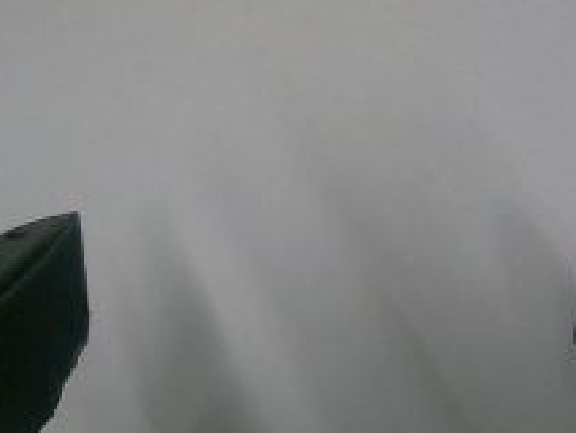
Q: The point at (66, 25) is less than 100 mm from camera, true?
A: no
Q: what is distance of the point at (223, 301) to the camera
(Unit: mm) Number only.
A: 142
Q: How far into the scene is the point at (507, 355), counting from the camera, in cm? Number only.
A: 13.5
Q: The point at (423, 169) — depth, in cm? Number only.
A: 16.0
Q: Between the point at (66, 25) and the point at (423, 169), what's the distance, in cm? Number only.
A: 12.3
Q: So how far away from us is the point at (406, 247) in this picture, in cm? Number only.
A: 14.9
